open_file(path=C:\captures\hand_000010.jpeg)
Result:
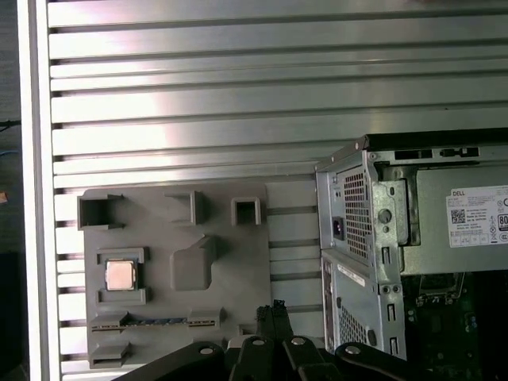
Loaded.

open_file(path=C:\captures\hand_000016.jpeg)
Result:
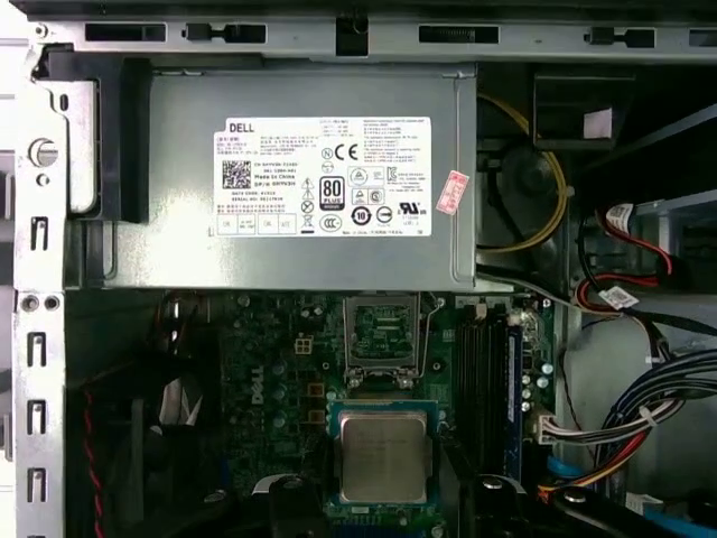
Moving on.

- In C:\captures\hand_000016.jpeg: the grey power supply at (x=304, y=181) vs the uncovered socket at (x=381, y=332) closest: the grey power supply
